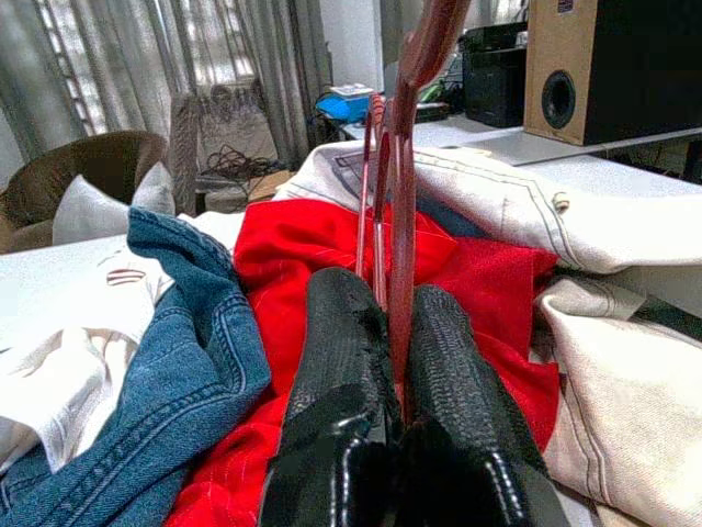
The depth of the surface at <347, 311> is 7.3 cm.
The surface at <150, 367> has a depth from the camera of 21.4 cm.
In this photo, of the surface at <265, 342> and the surface at <567, 116>, the one closer to the camera is the surface at <265, 342>.
The nearer to the camera, of the surface at <559, 390> and the surface at <672, 290>, is the surface at <559, 390>.
